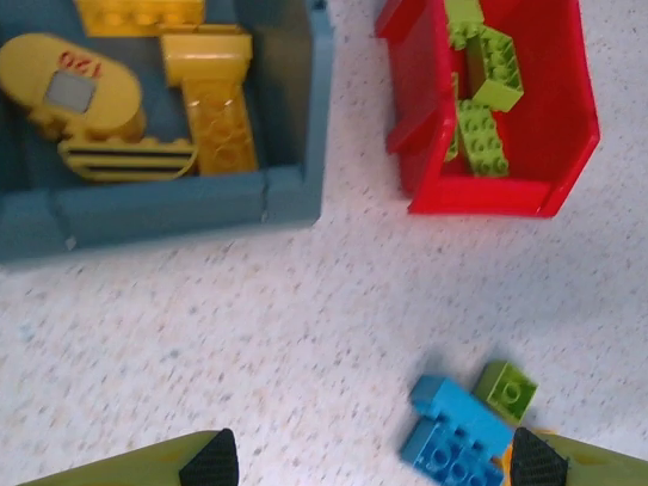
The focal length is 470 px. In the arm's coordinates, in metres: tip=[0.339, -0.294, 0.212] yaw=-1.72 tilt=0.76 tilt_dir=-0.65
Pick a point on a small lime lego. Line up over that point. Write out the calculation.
Small lime lego: pixel (505, 389)
Going straight down, the gripper lands at: (237, 398)
Offset right in the picture ≈ 0.173 m
Offset up in the picture ≈ 0.004 m
Picture right, in the arm's axes = (cos(yaw), sin(yaw)) = (cos(-1.72), sin(-1.72)) = (-0.149, -0.989)
Picture up, in the arm's axes = (-sin(yaw), cos(yaw)) = (0.989, -0.149)
Move = offset right × picture right + offset up × picture up = 0.173 × (-0.149, -0.989) + 0.004 × (0.989, -0.149) = (-0.022, -0.172) m
New position = tip + move = (0.339, -0.294) + (-0.022, -0.172) = (0.317, -0.466) m
Length of the move = √((-0.022)² + (-0.172)²) = 0.173 m
Already lined up (within 0.02 m)? 0.173 ≥ 0.02, so no
